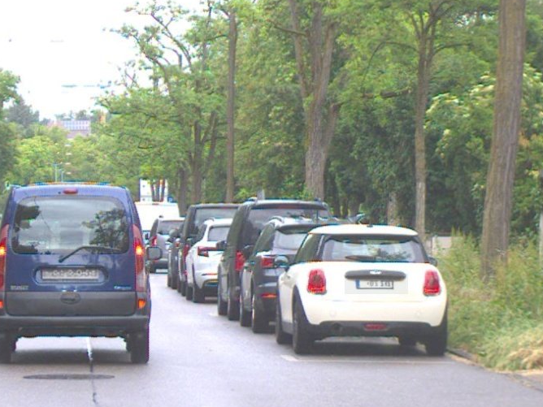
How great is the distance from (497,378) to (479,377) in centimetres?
17

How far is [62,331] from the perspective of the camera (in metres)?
27.6

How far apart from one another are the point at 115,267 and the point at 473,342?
611cm

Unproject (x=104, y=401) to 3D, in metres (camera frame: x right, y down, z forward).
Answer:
(-1.33, 1.58, 22.23)

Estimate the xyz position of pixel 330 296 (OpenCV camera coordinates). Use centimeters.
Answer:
(65, 102, 3070)

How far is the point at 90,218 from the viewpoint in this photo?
1075 inches

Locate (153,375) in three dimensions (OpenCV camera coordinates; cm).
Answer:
(-110, 159, 2584)

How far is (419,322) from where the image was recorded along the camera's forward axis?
101 feet

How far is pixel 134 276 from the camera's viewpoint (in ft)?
89.7

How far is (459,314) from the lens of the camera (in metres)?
30.7

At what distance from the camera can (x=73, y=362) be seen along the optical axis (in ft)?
92.0

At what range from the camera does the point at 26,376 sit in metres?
25.5

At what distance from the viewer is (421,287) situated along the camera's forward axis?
100 feet

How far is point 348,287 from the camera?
30725 millimetres
